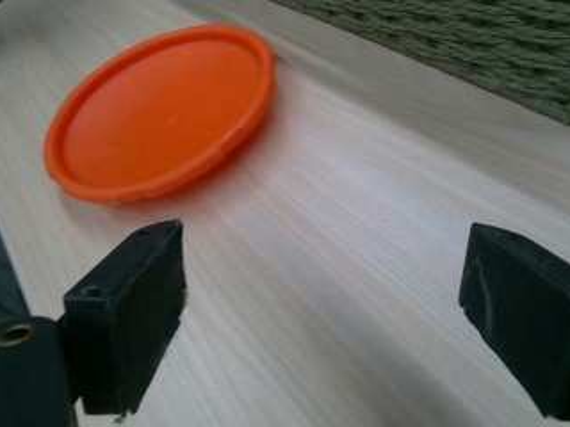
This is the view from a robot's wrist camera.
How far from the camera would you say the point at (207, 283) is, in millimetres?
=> around 183 millimetres
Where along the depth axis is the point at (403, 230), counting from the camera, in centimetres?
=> around 16.8 centimetres
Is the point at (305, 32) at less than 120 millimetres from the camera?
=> no
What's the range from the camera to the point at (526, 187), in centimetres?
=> around 16.2 centimetres
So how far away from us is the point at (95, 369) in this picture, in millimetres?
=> around 63 millimetres
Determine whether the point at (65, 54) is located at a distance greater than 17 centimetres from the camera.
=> yes
